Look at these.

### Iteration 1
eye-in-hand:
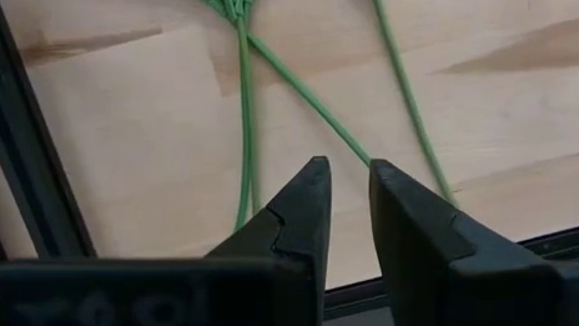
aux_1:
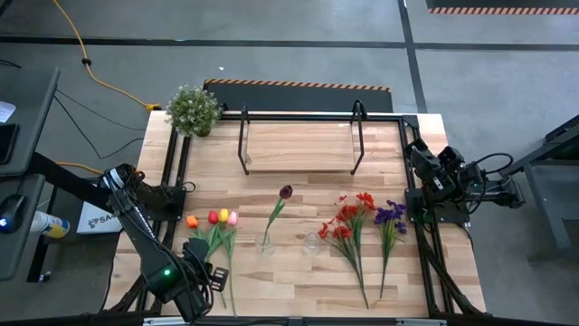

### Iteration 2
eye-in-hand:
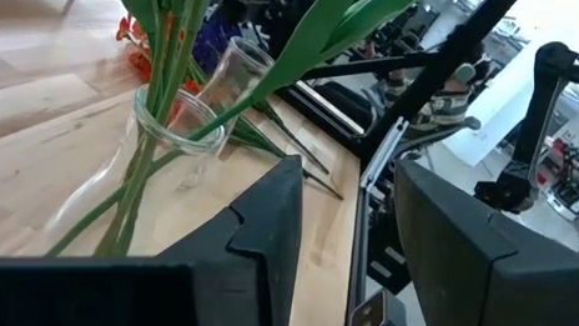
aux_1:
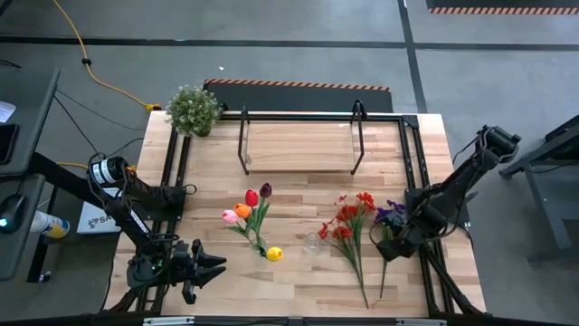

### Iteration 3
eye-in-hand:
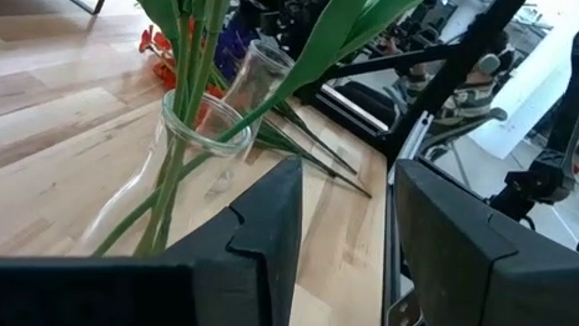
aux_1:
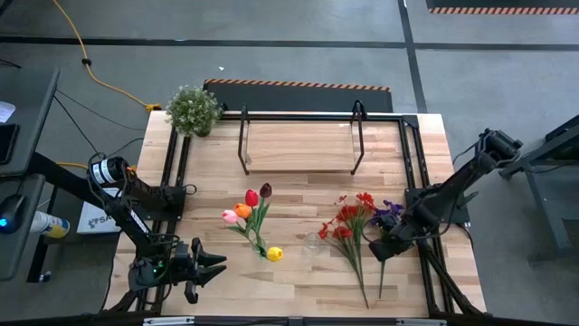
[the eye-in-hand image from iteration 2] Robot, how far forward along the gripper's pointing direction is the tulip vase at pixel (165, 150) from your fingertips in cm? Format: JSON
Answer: {"answer_cm": 7.1}
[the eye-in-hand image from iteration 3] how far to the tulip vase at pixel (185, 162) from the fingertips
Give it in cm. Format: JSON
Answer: {"answer_cm": 10.8}
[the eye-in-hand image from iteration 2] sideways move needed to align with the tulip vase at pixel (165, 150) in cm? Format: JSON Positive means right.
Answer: {"right_cm": -8.0}
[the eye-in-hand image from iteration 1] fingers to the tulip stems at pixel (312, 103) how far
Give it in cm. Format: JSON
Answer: {"answer_cm": 13.3}
